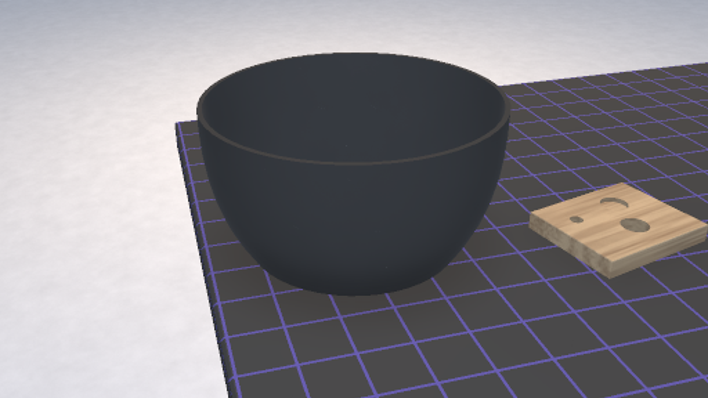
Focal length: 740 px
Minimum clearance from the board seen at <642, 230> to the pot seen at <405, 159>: 0.04m
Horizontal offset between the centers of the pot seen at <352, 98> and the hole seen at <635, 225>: 0.20m
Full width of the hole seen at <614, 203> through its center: 0.02m
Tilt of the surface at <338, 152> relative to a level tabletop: 67 degrees
